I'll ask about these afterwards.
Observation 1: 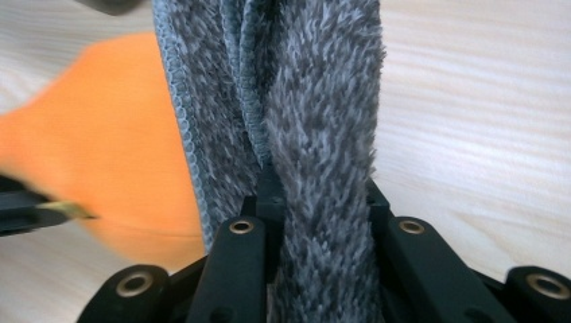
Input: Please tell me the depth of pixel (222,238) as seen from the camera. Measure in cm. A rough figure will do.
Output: From the viewpoint of this photo, pixel (222,238) is 7cm away.
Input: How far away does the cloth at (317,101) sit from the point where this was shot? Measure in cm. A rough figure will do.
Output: From the viewpoint of this photo, the cloth at (317,101) is 7cm away.
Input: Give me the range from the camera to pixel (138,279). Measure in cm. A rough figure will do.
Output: In this image, the depth of pixel (138,279) is roughly 6cm.
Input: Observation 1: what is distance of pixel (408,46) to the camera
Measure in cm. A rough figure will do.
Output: The range from the camera to pixel (408,46) is 22cm.
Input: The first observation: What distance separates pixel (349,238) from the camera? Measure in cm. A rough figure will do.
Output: Pixel (349,238) appears at a camera distance of 7cm.
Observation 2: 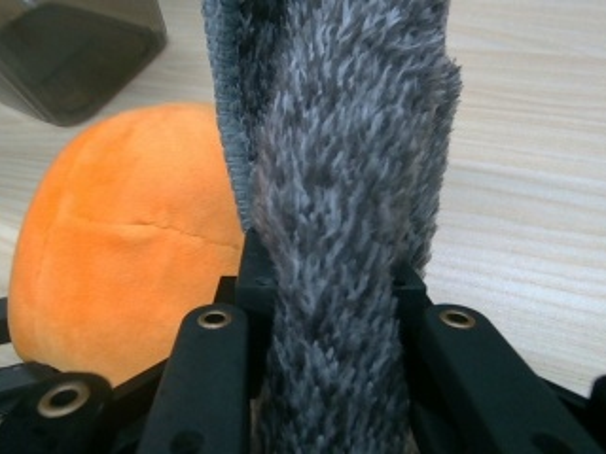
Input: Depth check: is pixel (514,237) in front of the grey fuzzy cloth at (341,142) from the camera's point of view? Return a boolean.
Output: False
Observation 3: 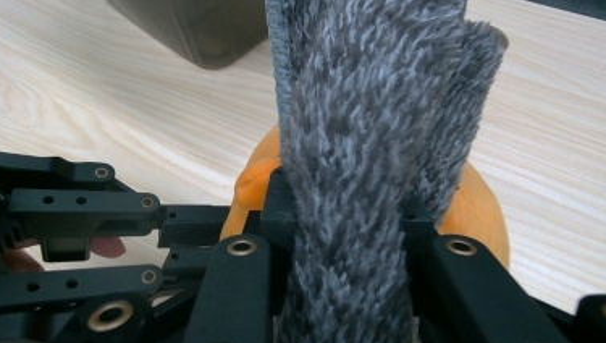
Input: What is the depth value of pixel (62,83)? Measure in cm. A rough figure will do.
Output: From the look of it, pixel (62,83) is 32cm from the camera.
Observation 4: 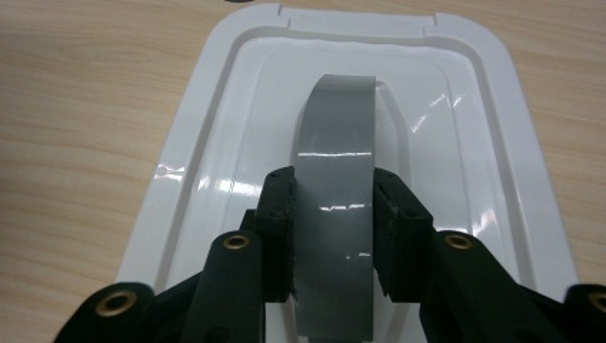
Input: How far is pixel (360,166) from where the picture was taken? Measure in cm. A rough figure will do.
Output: The z-distance from the camera to pixel (360,166) is 9cm.
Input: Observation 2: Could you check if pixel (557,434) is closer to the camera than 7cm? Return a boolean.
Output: True
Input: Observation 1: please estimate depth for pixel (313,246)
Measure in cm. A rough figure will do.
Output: Measured from the camera, pixel (313,246) is 7cm away.
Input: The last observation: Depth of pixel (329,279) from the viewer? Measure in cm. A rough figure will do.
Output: The camera is separated from pixel (329,279) by 8cm.
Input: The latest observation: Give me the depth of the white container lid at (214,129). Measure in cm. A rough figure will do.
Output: Looking through the camera, the white container lid at (214,129) is about 17cm away.
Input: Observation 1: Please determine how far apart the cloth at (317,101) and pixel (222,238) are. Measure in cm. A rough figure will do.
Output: Between the cloth at (317,101) and pixel (222,238), the distance is 4cm.
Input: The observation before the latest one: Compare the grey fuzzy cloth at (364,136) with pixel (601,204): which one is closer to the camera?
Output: Between the grey fuzzy cloth at (364,136) and pixel (601,204), the one closer to the camera is the grey fuzzy cloth at (364,136).
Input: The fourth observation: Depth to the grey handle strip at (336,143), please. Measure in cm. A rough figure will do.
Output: The grey handle strip at (336,143) is at a depth of 9cm.
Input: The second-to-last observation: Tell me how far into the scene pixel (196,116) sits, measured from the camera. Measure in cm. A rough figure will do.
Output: Seen from the camera, pixel (196,116) lies at a depth of 30cm.
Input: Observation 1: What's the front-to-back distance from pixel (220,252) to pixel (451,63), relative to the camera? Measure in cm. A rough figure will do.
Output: With pixel (220,252) set to zero depth, pixel (451,63) sits at 15cm.
